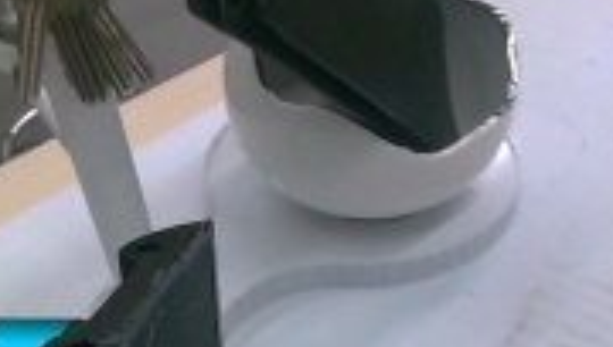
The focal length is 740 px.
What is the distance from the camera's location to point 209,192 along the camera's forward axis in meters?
0.38

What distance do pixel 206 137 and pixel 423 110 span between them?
17.3 centimetres

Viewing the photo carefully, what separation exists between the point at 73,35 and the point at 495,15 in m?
0.21

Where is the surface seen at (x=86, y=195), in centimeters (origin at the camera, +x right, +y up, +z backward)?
(-7.8, -0.9, -27.4)

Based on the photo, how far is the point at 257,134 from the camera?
1.070 ft

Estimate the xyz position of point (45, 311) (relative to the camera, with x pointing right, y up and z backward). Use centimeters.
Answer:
(-11.8, -6.3, -34.3)

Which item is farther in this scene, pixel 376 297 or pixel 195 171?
pixel 195 171

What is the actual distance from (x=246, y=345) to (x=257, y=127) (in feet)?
0.31

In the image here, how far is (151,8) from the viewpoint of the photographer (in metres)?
2.05

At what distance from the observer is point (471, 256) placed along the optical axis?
1.147ft

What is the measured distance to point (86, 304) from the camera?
344 mm

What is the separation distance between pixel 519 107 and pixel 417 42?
0.544ft

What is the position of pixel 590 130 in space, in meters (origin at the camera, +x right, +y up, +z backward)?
(0.170, 0.025, -0.434)

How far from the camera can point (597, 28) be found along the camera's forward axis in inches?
21.04

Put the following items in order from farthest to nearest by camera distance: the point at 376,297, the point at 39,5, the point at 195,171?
the point at 195,171, the point at 376,297, the point at 39,5

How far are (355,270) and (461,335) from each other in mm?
57

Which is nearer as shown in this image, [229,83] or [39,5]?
[39,5]

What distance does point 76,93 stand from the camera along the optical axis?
9.38 inches

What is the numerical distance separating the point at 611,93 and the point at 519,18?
0.374 feet

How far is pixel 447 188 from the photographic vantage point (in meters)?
0.33

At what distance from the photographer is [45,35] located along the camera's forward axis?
0.23 metres

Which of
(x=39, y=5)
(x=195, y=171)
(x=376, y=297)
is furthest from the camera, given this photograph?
(x=195, y=171)
